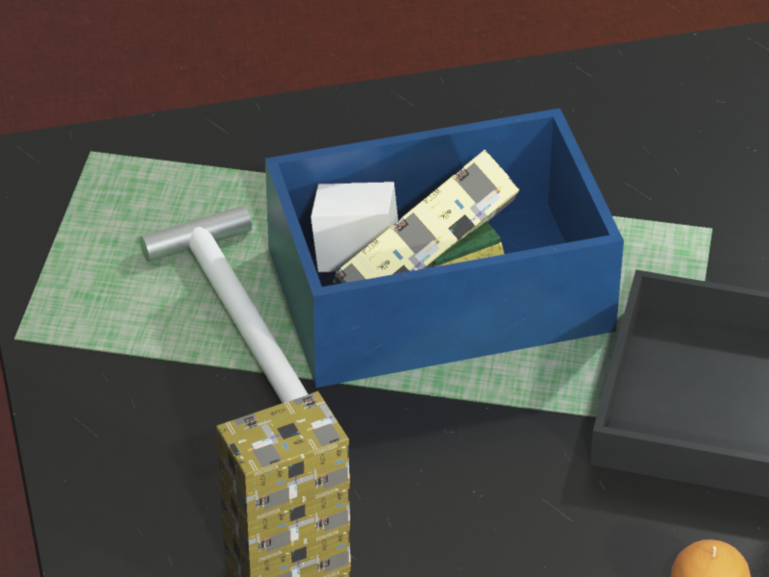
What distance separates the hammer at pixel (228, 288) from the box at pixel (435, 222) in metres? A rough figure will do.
0.2 metres
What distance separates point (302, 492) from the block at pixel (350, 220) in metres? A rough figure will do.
0.4 metres
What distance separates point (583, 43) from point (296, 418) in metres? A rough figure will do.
2.0 metres
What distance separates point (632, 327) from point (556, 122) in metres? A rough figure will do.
0.2 metres
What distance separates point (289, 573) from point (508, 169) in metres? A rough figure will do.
0.5 metres
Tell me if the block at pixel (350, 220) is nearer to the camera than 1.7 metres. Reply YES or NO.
NO
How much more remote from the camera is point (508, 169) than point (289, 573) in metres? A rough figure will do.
0.4 metres
